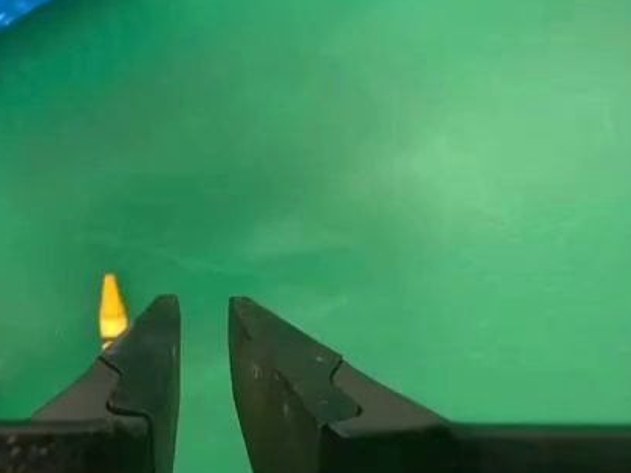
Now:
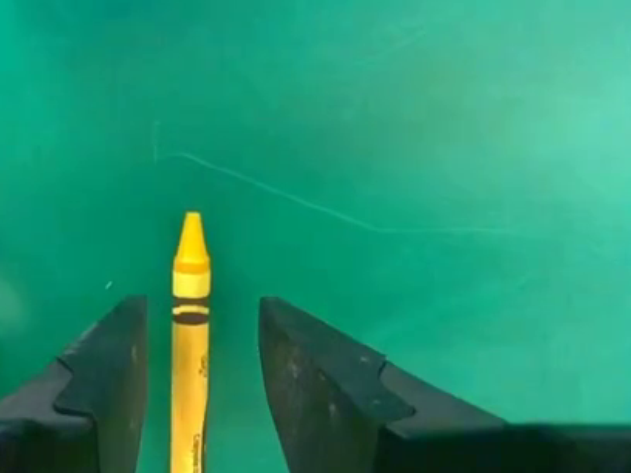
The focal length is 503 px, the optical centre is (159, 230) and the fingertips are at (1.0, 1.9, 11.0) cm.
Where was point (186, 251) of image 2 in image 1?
[107, 302]
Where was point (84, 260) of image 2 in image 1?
[37, 317]
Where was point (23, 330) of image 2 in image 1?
[1, 376]
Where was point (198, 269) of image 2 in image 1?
[114, 316]
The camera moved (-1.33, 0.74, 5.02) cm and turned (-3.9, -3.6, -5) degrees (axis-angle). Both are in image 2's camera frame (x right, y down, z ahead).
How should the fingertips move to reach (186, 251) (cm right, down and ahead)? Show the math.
Match in image 1: (107, 302)
Lens distortion: small
With the camera's turn undone = (107, 302) rotated by (3.9, 3.6, 5) degrees = (134, 264)
Parallax in x = 134 − 186 = -52 px
Pixels from centre = 134 − 159 = -25 px
Depth = (focal length × move right − pixels from centre × move ahead) / parallax = (503 × (-1.33) − (-25) × 5.02) / (-52) = (-668.99 − (-125.5)) / (-52) = -543.49 / (-52) = 10.5 cm
Right of the camera = (x − centre x) × depth / focal length = (186 − 159) × 10.5 / 503 = 0.6 cm
Down from the camera = (y − centre y) × depth / focal length = (251 − 230) × 10.5 / 503 = 0.4 cm
From the fingertips = (right, down, depth) − fingertips = (0.6, 0.4, 10.5) − (1.0, 1.9, 11.0) = (-0.4, -1.5, -0.5) cm
Would the fingertips close on that exact spot? maybe
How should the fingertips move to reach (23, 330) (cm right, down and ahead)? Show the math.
Match in image 1: (1, 376)
Lens distortion: small
With the camera's turn undone = (1, 376) rotated by (3.9, 3.6, 5) degrees = (27, 325)
Parallax in y = 325 − 330 = -5 px, too small to triangulate
Depth by eye ≈ 12.9 cm
Right of the camera = (x − centre x) × depth / focal length = (23 − 159) × 12.9 / 503 = -3.5 cm
Down from the camera = (y − centre y) × depth / focal length = (330 − 230) × 12.9 / 503 = 2.6 cm
From the fingertips = (right, down, depth) − fingertips = (-3.5, 2.6, 12.9) − (1.0, 1.9, 11.0) = (-4.5, 0.7, 1.9) cm
Would the fingertips close on that exact spot? no
